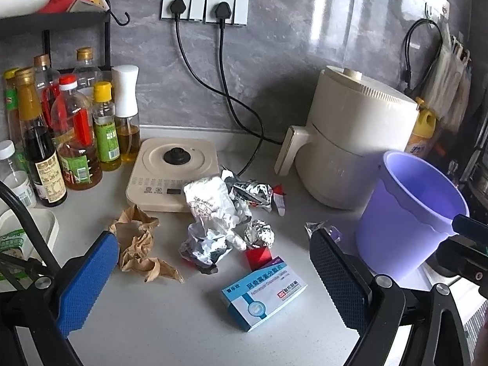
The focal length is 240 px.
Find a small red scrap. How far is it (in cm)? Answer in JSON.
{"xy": [258, 256], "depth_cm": 32.1}
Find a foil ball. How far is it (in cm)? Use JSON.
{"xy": [260, 232], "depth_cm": 34.8}
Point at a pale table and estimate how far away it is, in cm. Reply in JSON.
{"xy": [174, 345], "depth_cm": 22.3}
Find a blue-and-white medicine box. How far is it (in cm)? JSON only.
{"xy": [264, 293], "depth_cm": 27.3}
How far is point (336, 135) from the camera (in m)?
0.389
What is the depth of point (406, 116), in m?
0.326
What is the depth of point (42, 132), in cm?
31.7
